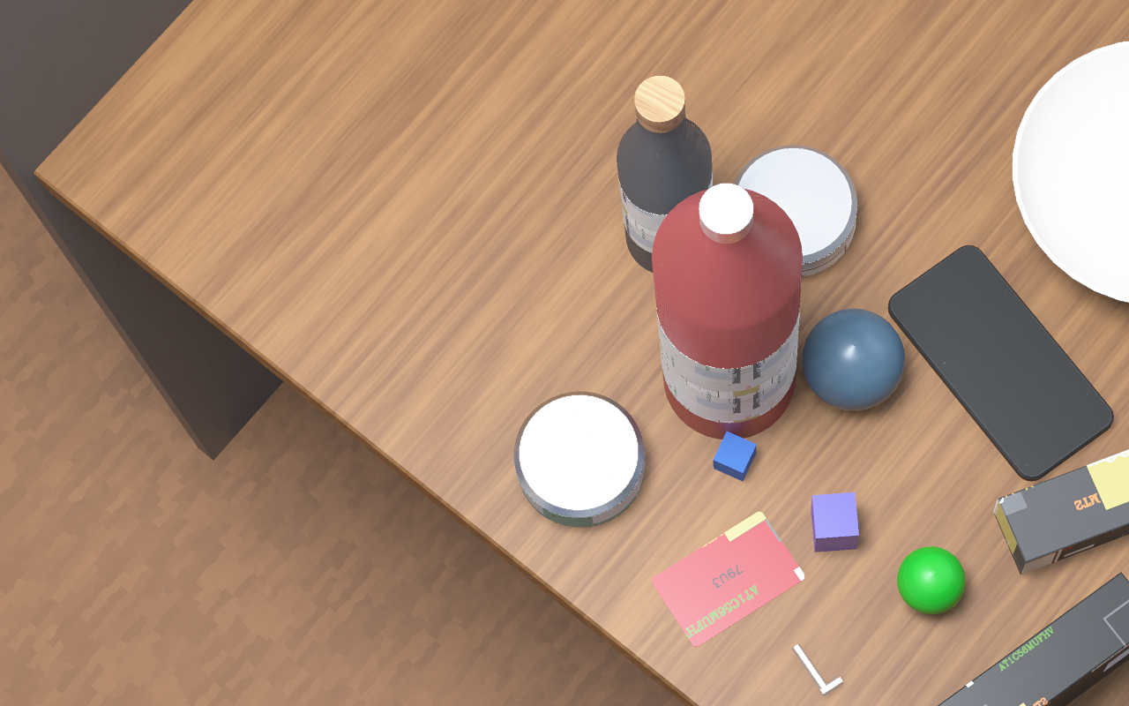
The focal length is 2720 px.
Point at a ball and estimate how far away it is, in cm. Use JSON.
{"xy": [930, 580], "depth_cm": 171.6}
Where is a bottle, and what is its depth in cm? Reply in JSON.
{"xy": [659, 163], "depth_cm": 167.6}
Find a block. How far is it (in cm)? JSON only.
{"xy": [834, 521], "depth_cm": 173.8}
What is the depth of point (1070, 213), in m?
1.824
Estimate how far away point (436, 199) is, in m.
1.863
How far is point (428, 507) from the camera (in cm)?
253.3
